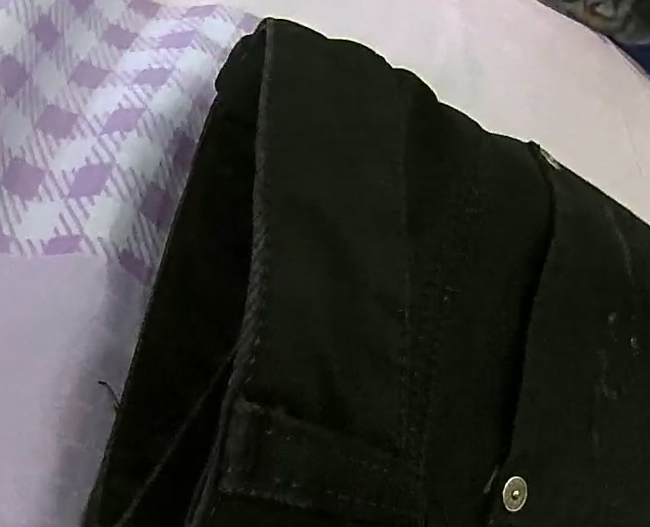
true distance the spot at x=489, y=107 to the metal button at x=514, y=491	0.197 m
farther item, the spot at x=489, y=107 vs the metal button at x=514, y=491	The spot at x=489, y=107
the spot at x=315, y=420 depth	0.091 m
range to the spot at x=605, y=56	0.388 m
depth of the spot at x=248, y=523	0.084 m
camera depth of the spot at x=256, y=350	0.092 m
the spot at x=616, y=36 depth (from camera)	0.400 m
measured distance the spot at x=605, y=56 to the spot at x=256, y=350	0.421 m
